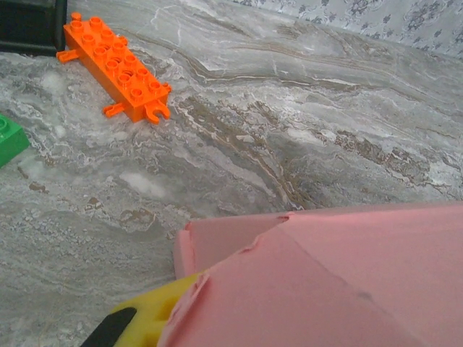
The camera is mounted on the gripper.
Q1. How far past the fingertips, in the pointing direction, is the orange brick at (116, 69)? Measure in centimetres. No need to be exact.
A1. Approximately 16 centimetres

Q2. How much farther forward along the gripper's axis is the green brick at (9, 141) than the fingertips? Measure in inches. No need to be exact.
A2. Approximately 4 inches

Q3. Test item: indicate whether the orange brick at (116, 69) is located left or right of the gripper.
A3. Left

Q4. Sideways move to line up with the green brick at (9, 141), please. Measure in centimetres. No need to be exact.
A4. Left by 14 centimetres

